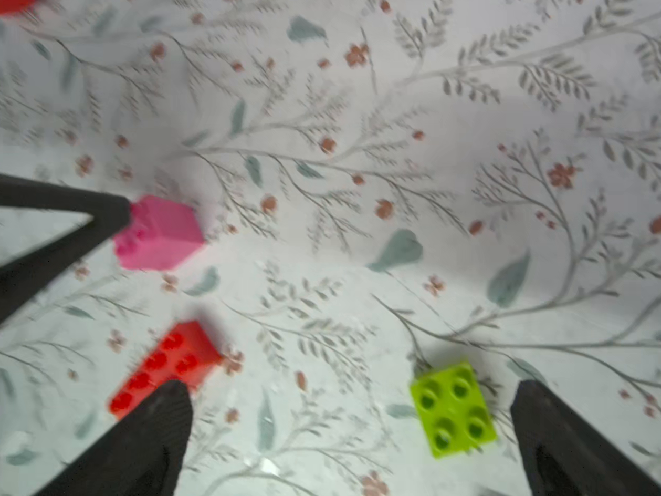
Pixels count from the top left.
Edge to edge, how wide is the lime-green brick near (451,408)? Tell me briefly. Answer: Best guess: 3.1 cm.
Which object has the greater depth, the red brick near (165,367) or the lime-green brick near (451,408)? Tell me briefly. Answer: Farther: the red brick
